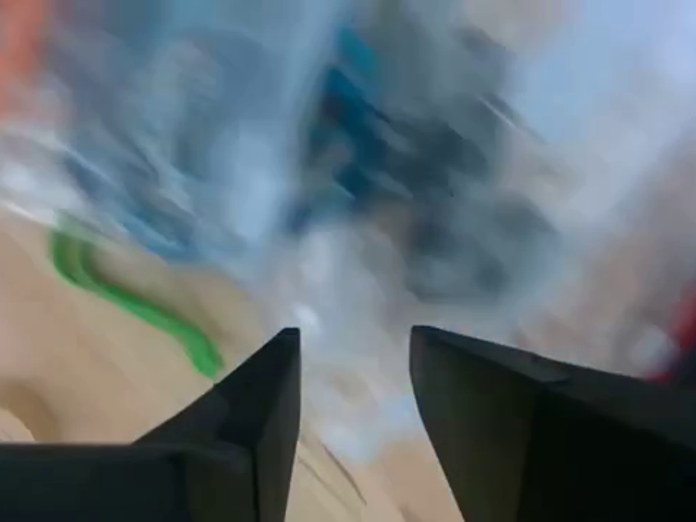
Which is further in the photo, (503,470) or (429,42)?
(429,42)

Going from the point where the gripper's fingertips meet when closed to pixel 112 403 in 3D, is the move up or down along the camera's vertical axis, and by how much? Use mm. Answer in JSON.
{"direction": "down", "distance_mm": 32}

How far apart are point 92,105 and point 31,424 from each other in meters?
0.110

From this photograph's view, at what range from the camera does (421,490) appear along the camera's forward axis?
0.188 metres

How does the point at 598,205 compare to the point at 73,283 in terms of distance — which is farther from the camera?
the point at 73,283

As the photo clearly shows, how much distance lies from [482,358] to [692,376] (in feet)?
0.411

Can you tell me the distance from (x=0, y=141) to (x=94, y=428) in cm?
10.2

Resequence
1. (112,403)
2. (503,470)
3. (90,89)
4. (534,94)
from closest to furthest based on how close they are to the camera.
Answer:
(503,470)
(534,94)
(90,89)
(112,403)

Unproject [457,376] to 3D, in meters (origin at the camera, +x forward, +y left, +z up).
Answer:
(0.083, -0.019, -0.020)

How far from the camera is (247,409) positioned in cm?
6.5

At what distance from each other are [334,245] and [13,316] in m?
0.110

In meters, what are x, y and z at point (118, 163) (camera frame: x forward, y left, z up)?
(0.141, 0.072, 0.031)

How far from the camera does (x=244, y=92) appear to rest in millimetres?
139

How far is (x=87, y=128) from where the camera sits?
13.7 centimetres

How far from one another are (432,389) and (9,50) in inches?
5.87

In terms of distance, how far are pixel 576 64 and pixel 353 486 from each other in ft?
0.523

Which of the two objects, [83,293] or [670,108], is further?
[83,293]

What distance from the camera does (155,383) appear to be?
0.526 feet

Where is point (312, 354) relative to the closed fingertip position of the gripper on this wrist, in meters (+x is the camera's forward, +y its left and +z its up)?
(0.055, 0.015, -0.014)

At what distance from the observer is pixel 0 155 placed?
0.443ft

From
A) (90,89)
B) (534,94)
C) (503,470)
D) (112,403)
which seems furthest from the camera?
(112,403)

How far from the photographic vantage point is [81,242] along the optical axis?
0.143 m

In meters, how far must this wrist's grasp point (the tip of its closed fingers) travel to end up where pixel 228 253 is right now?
0.062

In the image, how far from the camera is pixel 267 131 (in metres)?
0.142

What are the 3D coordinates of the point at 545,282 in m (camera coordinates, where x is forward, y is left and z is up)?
(0.136, -0.055, -0.006)

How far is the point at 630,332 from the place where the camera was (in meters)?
0.155

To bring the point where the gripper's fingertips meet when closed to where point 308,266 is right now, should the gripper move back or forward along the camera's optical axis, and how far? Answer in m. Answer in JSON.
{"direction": "forward", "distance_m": 0.047}
